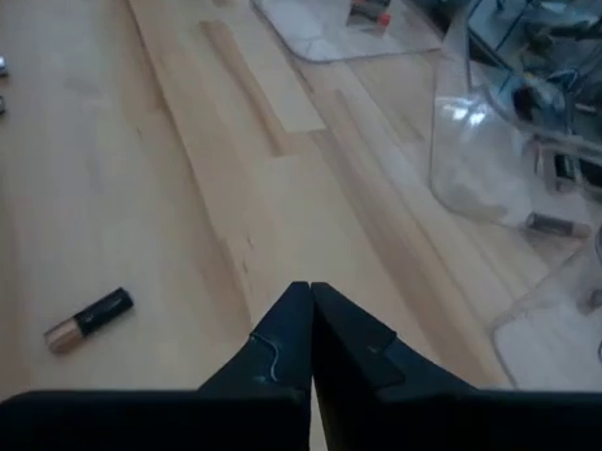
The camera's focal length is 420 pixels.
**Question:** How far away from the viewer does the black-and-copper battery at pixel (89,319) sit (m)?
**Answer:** 0.224 m or so.

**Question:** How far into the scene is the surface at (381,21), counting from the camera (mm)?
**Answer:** 537 mm, roughly.

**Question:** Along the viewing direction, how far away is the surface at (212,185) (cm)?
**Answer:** The depth is 31.7 cm.

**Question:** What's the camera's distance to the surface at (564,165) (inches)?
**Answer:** Around 18.0 in.

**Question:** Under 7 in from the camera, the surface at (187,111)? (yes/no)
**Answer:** No

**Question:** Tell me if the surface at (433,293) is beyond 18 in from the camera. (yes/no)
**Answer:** No

